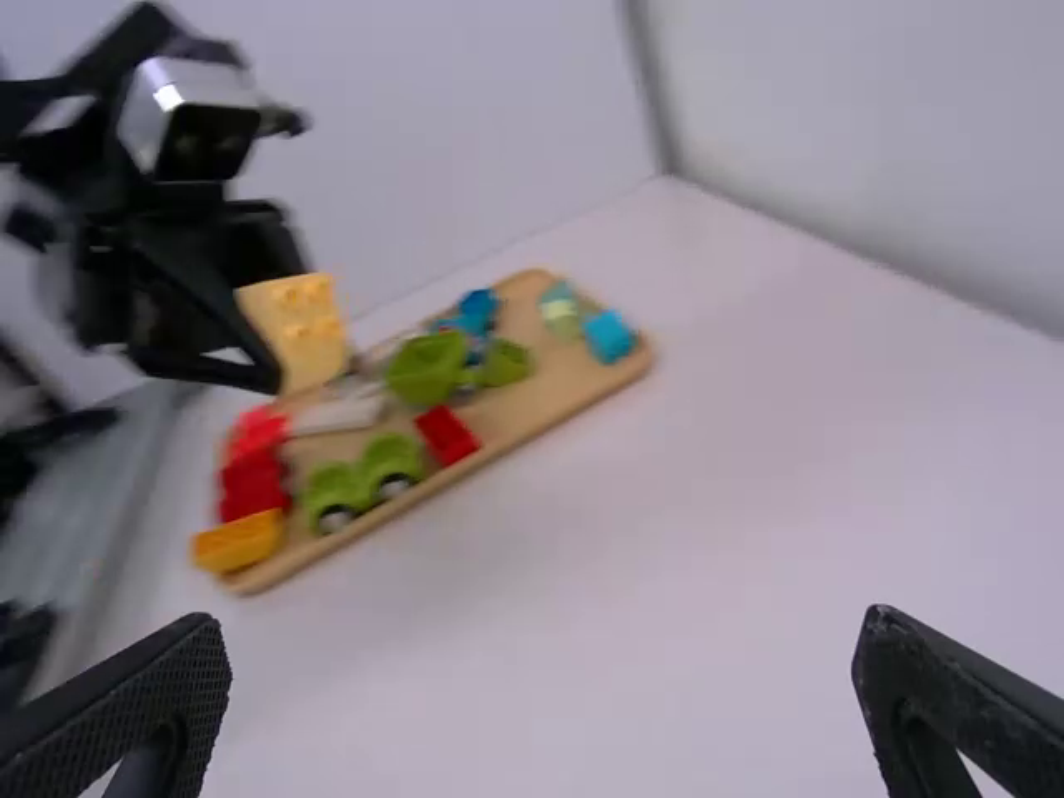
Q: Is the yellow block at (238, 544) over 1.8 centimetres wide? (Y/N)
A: Y.
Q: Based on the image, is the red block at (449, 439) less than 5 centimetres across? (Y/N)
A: Y.
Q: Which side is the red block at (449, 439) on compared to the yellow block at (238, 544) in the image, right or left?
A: Right.
